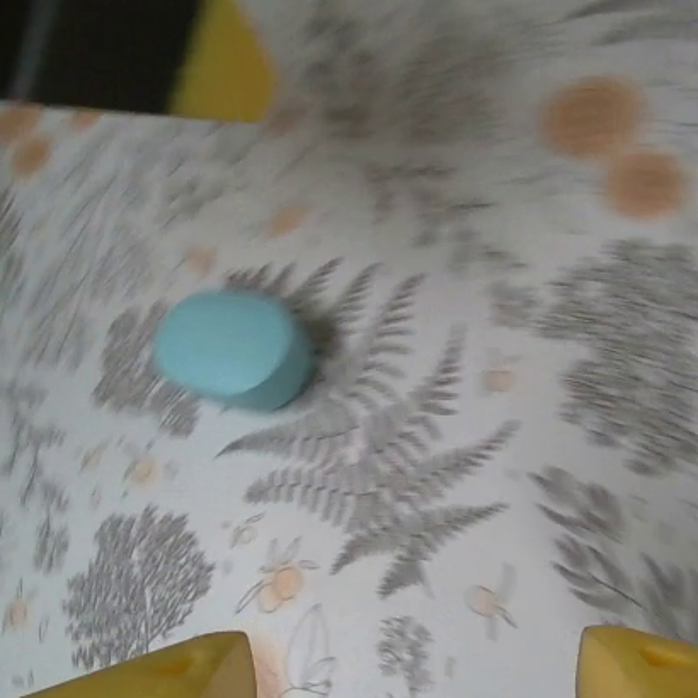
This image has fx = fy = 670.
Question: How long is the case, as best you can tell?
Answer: 2.4 in

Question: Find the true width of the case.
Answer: 1.7 in

